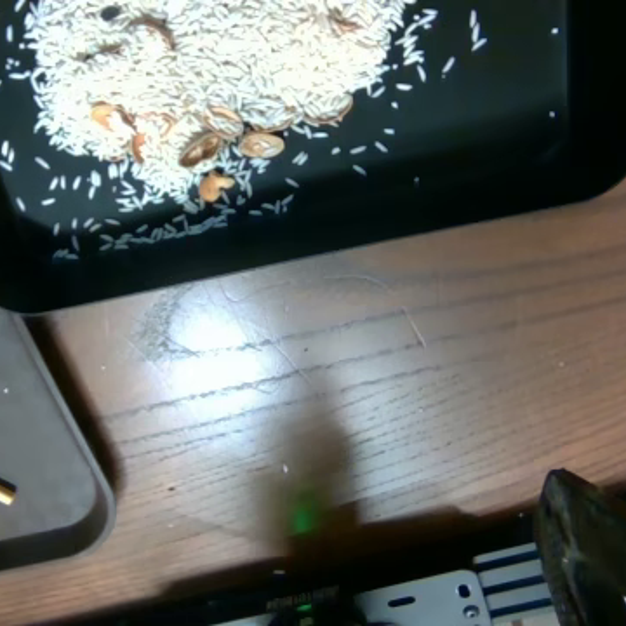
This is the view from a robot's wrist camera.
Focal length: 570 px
Need the left-right offset of the black tray located at 520,138 wrt the fingertips. Report lengths in cm. Tell me briefly.
11.5 centimetres right.
Q: Based on the wrist camera image, which vertical direction must the end effector shift to point directly at the black tray located at 520,138? Tell me briefly.
Looks like up.
Give the along-axis distance from the fingertip plane to the black tray located at 520,138. Report lengths in cm. Tell me briefly.
Looks like 17.9 centimetres.
